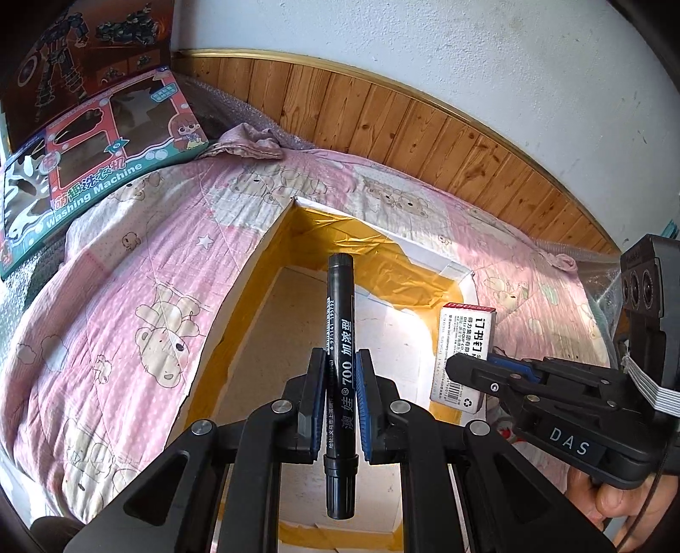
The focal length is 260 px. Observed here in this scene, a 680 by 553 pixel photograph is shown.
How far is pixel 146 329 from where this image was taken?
24.9 cm

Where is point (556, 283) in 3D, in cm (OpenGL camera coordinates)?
(67.9, 1.5, -61.0)

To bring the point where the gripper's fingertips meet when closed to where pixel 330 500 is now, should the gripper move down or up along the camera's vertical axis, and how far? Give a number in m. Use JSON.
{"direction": "down", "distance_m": 0.062}

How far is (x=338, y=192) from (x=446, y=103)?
0.34 m

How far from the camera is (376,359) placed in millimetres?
318

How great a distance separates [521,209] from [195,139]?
831 millimetres

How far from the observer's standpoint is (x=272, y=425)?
0.07m

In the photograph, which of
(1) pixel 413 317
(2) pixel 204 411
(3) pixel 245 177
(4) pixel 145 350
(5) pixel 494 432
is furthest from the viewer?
(3) pixel 245 177

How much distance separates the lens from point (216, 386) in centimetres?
20.8

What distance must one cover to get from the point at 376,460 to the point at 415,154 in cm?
64.3

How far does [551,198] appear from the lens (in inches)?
21.30

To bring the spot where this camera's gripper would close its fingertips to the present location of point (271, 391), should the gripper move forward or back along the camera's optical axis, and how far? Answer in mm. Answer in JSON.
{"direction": "forward", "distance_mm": 129}

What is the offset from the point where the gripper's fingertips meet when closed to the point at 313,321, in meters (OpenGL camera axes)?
(-0.033, -0.006, -0.193)

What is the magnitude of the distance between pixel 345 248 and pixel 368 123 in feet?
1.31

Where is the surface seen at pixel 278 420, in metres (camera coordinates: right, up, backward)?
(-0.020, -0.042, -0.074)

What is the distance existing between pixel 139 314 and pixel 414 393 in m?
0.36

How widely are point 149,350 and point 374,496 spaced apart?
0.988 feet

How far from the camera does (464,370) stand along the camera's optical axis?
14.3cm

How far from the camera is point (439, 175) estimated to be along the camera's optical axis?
1.936ft

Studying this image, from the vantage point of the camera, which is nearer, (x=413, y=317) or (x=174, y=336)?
(x=174, y=336)

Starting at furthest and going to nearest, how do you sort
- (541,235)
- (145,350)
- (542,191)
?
(541,235), (542,191), (145,350)

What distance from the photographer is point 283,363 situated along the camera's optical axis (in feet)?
0.93

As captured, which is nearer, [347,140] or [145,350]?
[145,350]

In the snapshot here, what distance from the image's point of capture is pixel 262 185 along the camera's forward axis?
1.490 feet

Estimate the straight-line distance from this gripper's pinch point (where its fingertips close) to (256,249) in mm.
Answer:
139

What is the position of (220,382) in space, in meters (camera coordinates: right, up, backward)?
(-0.112, -0.088, -0.216)

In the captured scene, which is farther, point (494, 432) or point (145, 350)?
point (145, 350)
